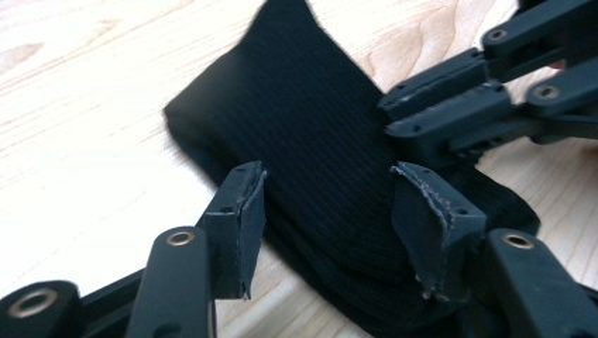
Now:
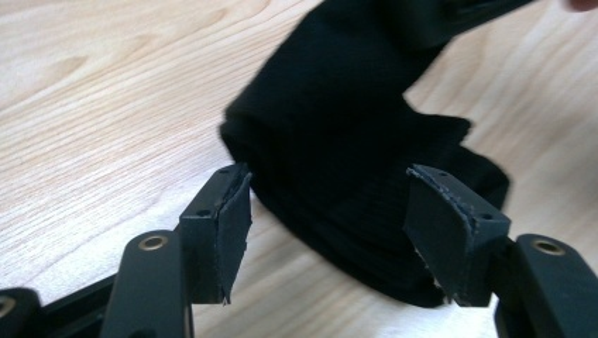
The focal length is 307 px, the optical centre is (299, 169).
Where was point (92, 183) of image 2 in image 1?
[66, 178]
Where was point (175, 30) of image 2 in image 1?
[143, 13]
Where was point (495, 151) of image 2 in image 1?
hidden
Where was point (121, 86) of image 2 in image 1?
[89, 72]
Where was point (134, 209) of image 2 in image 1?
[120, 201]
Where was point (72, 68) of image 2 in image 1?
[26, 55]
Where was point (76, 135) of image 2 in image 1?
[40, 127]
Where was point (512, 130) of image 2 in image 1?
hidden
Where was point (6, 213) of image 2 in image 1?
out of view
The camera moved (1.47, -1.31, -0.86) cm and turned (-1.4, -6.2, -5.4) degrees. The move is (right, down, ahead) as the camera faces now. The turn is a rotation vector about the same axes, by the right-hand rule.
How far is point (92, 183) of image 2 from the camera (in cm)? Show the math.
Match in image 1: (66, 178)
Lens distortion: small
Without the rotation = (66, 178) rotated by (1.4, 6.2, 5.4) degrees = (115, 151)
Parallax in y = 151 − 183 = -32 px
Pixels from centre = 151 − 169 = -18 px
Depth = (focal length × move down − pixels from centre × move ahead) / parallax = (307 × (-1.31) − (-18) × (-0.86)) / (-32) = (-402.17 − 15.48) / (-32) = -417.65 / (-32) = 13.1 cm
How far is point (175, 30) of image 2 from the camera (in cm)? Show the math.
Match in image 1: (143, 13)
Lens distortion: small
Without the rotation = (143, 13) rotated by (1.4, 6.2, 5.4) degrees = (196, -1)
Parallax in y = -1 − 30 = -31 px
Pixels from centre = -1 − 169 = -170 px
Depth = (focal length × move down − pixels from centre × move ahead) / parallax = (307 × (-1.31) − (-170) × (-0.86)) / (-31) = (-402.17 − 146.2) / (-31) = -548.37 / (-31) = 17.7 cm
